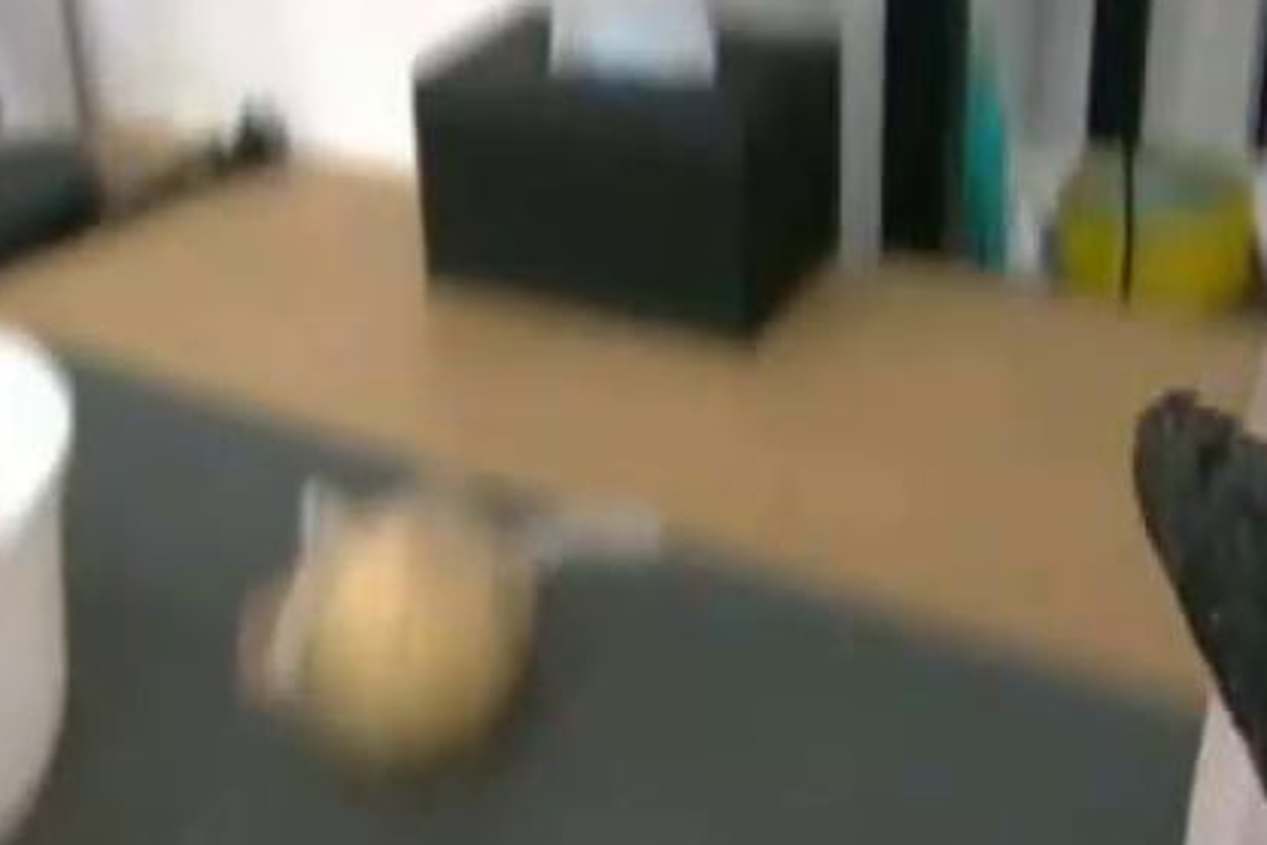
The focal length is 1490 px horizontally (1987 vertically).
Jaw opening for the tied bag at (393, 642)? Use inches.
approx. 3.6 inches
